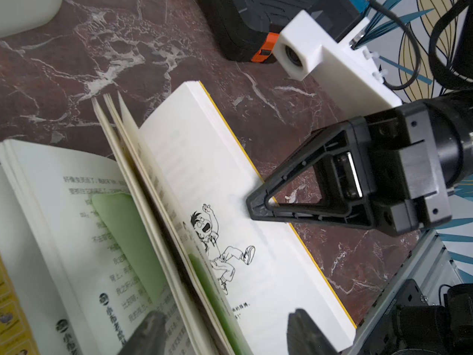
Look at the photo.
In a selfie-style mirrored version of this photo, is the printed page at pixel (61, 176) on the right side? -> Yes
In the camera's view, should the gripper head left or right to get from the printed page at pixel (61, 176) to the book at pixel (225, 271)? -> Right
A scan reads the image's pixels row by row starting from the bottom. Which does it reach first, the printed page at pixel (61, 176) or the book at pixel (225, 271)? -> The book
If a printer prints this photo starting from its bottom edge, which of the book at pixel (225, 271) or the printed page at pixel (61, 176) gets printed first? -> The book
